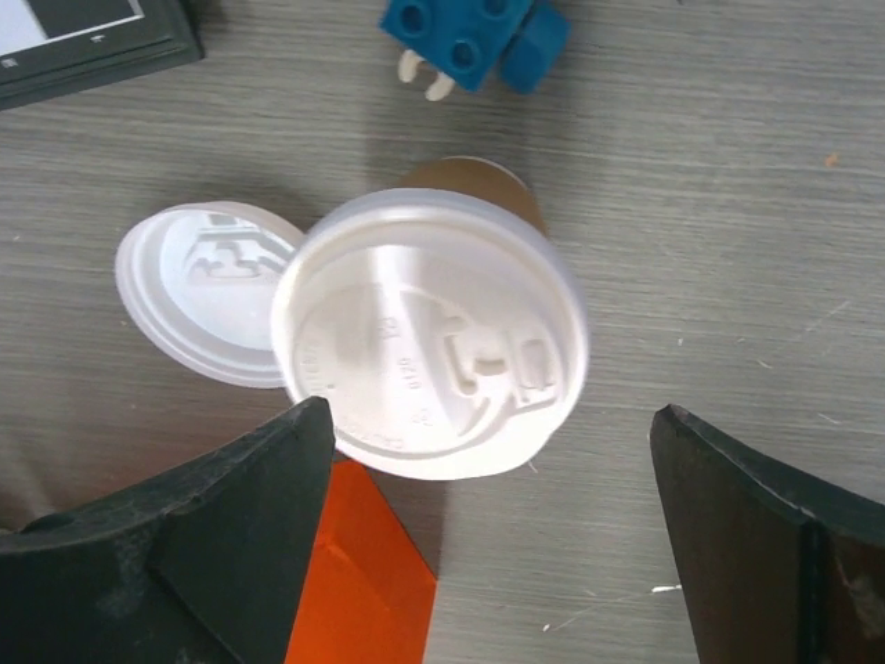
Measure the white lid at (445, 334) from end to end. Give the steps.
True size ≈ 8.5 cm
Endpoints: (273, 334), (588, 334)
Apparent size = 588 - 273 = 315 px
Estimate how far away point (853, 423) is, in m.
0.285
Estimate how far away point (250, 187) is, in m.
0.242
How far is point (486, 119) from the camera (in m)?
0.221
